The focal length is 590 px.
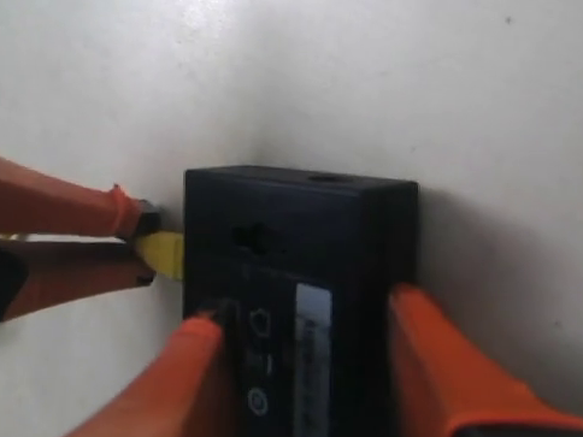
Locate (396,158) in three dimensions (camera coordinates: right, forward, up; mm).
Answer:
(25, 137, 14)

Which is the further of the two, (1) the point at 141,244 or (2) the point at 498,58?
(1) the point at 141,244

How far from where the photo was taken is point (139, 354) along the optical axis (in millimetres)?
203

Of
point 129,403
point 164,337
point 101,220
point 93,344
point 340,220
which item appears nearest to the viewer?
point 129,403

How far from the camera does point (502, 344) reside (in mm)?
126

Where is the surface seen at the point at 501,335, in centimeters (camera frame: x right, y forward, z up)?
(4.4, 12.6, -2.4)

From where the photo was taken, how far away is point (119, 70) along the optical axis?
0.651 feet

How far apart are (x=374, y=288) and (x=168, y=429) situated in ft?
0.192

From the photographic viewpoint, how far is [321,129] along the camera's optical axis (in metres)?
0.150

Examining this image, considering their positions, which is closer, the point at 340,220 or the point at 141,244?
the point at 340,220

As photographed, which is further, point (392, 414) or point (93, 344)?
point (93, 344)

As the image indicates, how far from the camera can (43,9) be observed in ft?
0.732

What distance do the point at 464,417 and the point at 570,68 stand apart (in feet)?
0.236

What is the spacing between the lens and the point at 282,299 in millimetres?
131

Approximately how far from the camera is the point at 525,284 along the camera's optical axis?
12.2 cm

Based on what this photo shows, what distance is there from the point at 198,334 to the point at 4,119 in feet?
0.618

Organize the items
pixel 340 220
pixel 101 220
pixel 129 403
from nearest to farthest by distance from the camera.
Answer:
pixel 129 403, pixel 340 220, pixel 101 220

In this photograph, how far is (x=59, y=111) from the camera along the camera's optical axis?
0.728ft

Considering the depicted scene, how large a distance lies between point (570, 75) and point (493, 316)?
5.2cm

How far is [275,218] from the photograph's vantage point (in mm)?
131

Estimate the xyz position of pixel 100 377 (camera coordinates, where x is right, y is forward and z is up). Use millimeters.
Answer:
(-67, 218, -56)

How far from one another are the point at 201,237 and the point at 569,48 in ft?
0.297

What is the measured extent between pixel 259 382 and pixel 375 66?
78 millimetres
